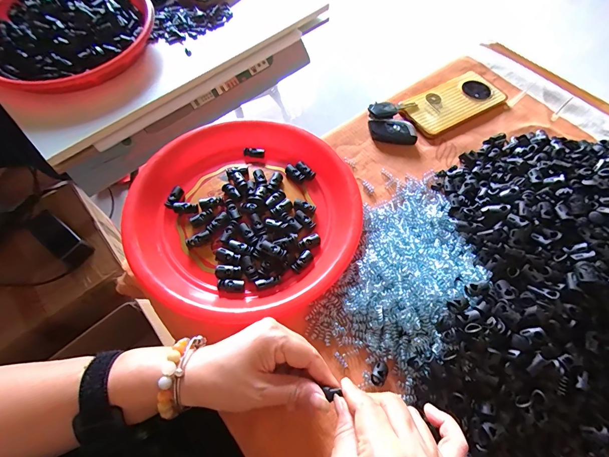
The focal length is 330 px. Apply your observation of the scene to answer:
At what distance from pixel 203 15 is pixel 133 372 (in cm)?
54.2

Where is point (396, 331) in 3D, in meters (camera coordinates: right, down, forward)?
(0.089, 0.099, 0.313)

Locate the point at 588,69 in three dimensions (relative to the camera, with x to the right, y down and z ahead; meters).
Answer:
(1.238, -0.691, 1.420)

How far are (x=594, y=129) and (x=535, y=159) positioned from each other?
0.559 ft

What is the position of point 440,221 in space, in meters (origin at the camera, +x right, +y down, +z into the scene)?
(0.157, -0.008, 0.374)

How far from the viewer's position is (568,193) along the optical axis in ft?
1.136

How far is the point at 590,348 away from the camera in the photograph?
0.292m

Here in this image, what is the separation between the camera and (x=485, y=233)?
34.2cm

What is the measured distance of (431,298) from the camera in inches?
12.22

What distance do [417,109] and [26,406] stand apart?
0.533 metres

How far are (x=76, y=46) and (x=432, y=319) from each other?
22.96 inches

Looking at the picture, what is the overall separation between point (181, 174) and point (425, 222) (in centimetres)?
30.2

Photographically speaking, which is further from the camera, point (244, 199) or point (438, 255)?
point (244, 199)

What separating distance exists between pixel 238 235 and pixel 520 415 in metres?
0.306

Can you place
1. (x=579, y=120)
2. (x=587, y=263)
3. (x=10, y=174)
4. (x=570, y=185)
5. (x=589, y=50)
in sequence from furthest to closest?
(x=589, y=50) → (x=10, y=174) → (x=579, y=120) → (x=570, y=185) → (x=587, y=263)

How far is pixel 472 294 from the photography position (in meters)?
0.306

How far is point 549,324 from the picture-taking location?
0.975ft

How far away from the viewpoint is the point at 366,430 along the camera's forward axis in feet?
0.696

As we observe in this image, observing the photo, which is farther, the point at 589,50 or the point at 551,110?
the point at 589,50

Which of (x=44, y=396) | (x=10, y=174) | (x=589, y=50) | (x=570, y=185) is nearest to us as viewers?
(x=44, y=396)

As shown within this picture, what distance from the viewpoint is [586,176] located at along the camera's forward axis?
36.1 centimetres

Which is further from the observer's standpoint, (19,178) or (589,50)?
(589,50)

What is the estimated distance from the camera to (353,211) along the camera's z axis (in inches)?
14.42
